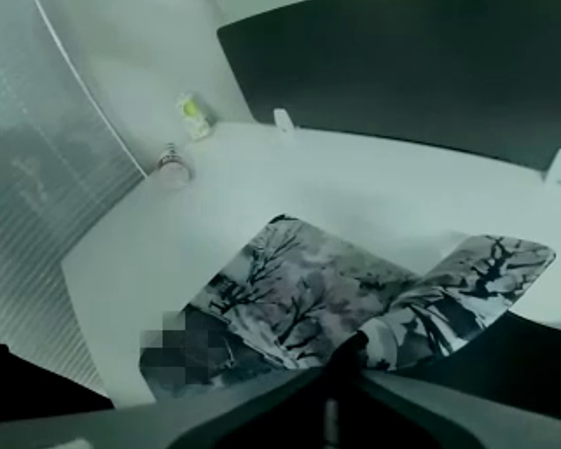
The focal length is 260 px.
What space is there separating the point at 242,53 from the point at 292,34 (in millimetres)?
148

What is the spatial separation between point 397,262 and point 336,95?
1.073 ft

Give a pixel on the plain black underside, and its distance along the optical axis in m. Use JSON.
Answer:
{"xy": [532, 366], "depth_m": 0.146}

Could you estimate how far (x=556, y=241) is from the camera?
0.199 m

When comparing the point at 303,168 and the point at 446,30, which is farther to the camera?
the point at 303,168

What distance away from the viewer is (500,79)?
23.9 cm

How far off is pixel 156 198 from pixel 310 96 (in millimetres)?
458

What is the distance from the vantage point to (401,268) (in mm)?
275

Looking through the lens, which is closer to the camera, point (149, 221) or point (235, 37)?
point (235, 37)

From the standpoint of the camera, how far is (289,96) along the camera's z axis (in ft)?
1.716

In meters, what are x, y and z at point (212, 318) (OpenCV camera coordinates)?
(-0.094, 0.125, 0.344)

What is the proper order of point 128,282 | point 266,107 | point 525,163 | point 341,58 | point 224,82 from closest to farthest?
point 525,163 → point 341,58 → point 128,282 → point 266,107 → point 224,82

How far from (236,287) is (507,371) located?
331 mm

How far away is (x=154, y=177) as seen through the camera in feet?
2.574

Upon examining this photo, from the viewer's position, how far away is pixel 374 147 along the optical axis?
446mm

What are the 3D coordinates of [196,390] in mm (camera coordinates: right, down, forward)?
(-106, 193, 281)

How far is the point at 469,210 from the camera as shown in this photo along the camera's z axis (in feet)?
0.923

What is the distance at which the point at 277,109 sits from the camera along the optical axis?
0.574 meters
